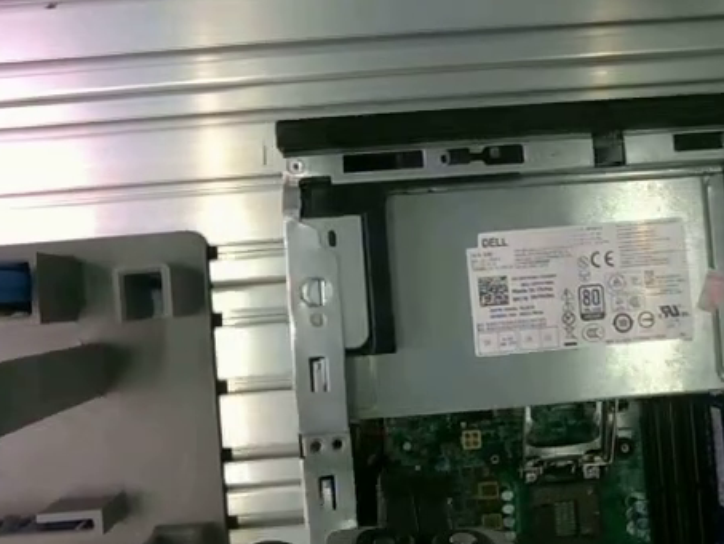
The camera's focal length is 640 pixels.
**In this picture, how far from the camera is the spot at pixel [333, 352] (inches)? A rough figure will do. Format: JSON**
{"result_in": 8}

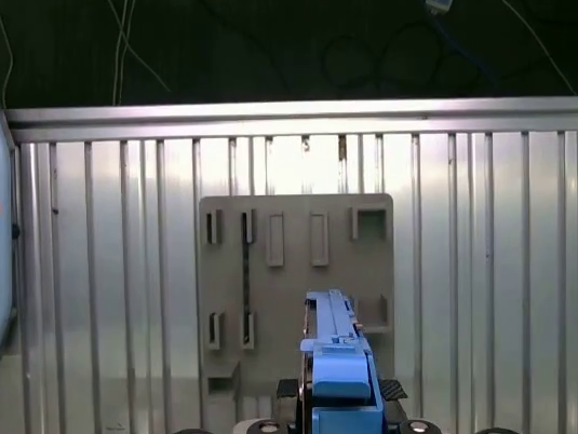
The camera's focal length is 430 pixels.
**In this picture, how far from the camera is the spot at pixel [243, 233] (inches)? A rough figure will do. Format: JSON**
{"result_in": 17}

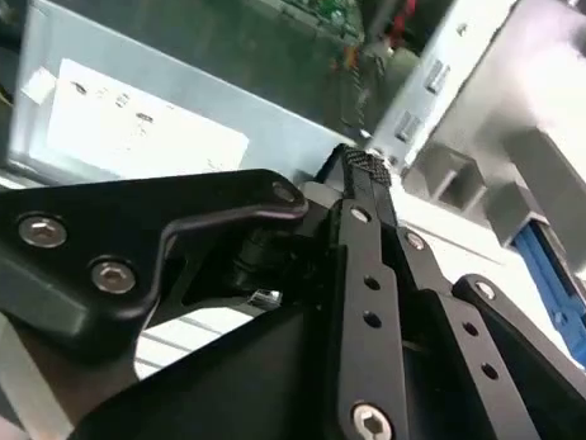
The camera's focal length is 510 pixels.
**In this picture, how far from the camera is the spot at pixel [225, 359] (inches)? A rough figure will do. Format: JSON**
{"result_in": 3}

